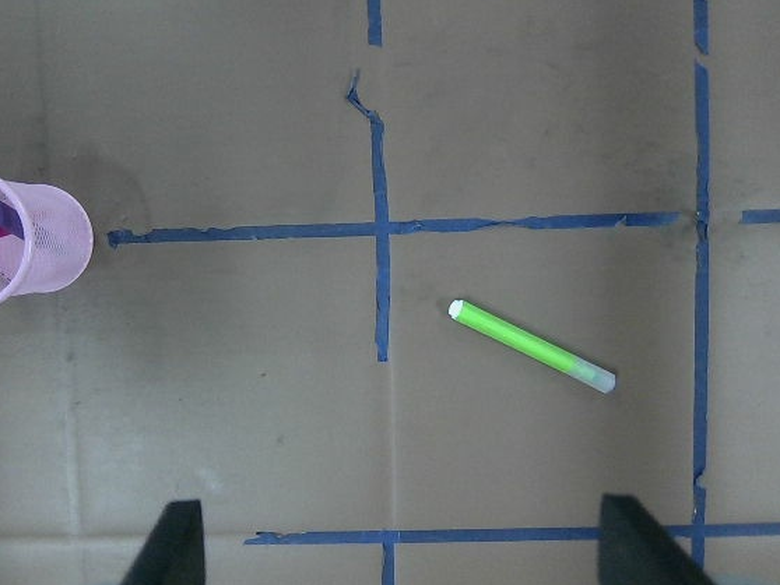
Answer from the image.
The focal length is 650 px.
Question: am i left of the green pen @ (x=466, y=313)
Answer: Yes.

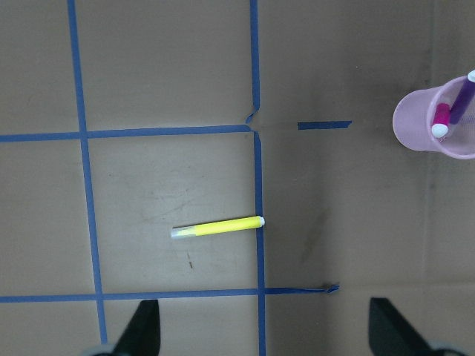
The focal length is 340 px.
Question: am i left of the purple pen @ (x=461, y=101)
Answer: Yes.

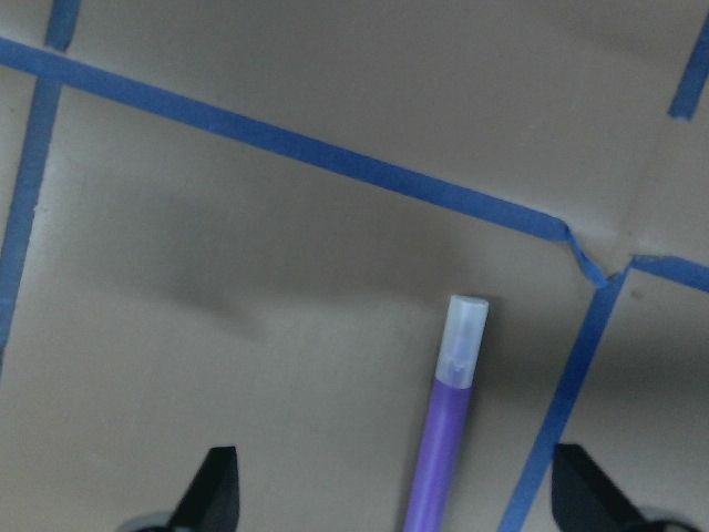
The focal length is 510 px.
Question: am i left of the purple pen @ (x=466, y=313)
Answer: Yes.

